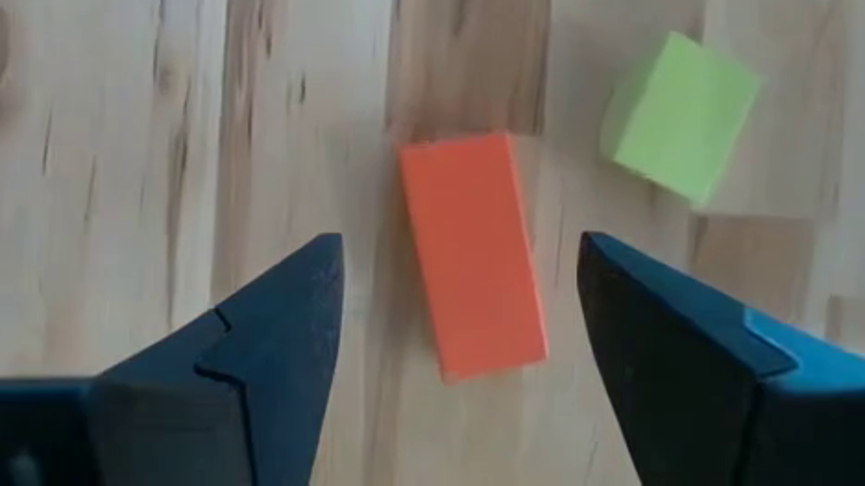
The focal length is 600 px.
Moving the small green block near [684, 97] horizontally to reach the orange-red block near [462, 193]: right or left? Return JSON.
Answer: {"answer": "left"}
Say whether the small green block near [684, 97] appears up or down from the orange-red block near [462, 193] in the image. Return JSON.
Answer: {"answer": "up"}
